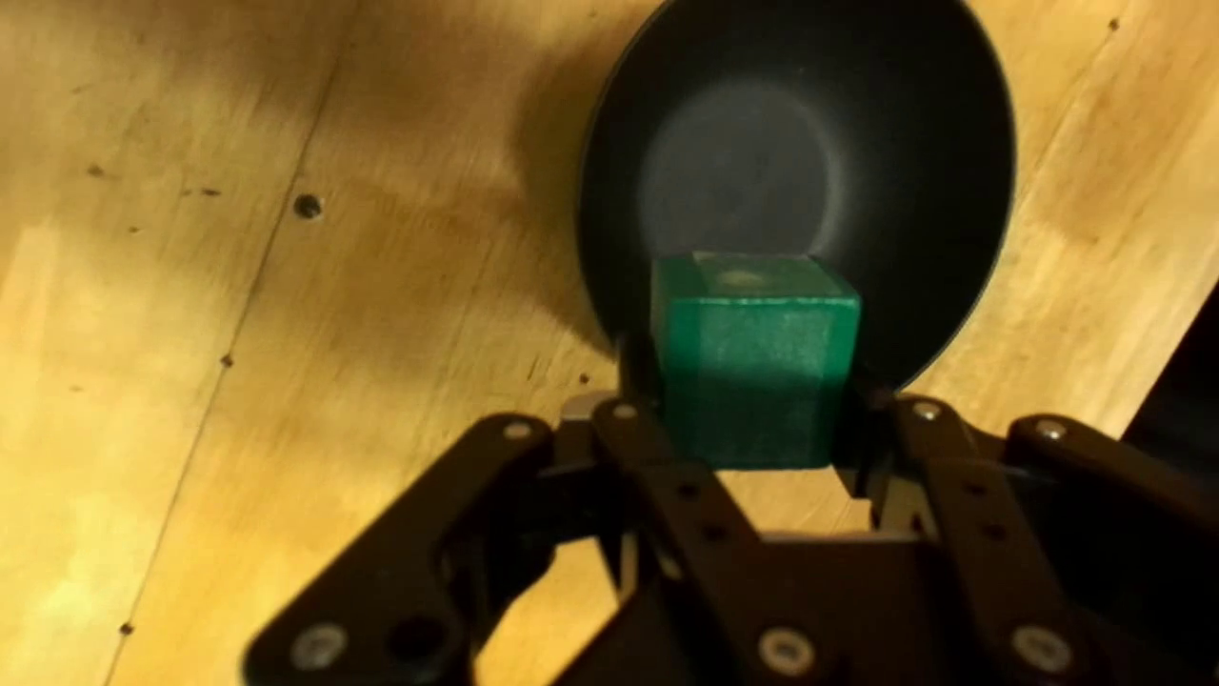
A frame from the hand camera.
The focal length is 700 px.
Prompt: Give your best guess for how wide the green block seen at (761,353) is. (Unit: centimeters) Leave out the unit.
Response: 4.0

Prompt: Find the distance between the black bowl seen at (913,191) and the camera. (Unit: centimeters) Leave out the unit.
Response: 30.0

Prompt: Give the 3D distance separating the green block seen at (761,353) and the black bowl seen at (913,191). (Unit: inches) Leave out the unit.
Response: 7.8

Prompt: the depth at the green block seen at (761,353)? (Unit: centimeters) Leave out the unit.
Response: 14.2

